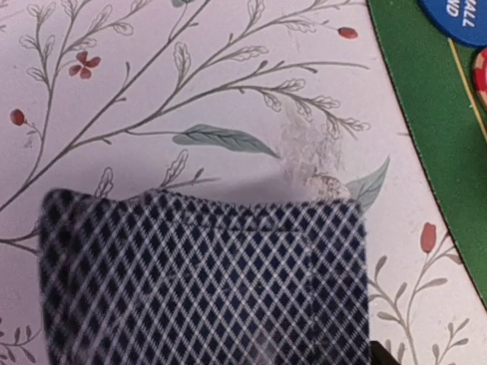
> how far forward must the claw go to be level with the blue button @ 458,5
Around 86 millimeters.
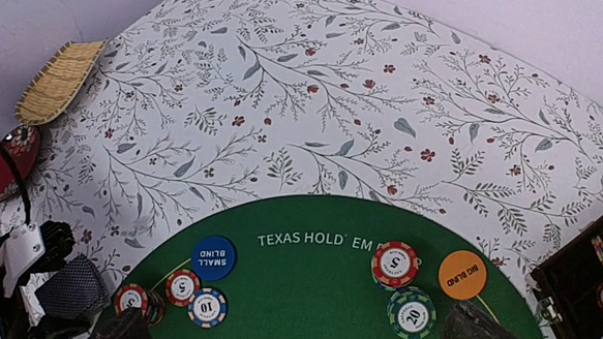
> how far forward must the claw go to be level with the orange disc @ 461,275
Around 151 millimeters.
